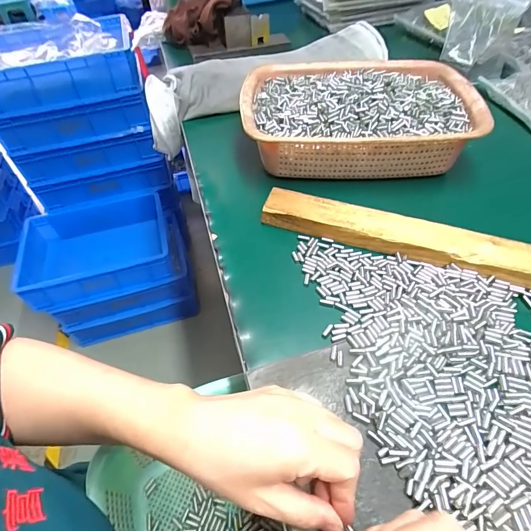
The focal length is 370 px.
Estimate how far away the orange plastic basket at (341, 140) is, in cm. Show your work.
Opposite edges: (241, 120), (493, 120)
Physical size ≈ 33.8 cm
Apparent size = 493 − 241 = 252 px
Distance = focal length × physical size / apparent size = 370 × 33.8 / 252 = 49.6 cm
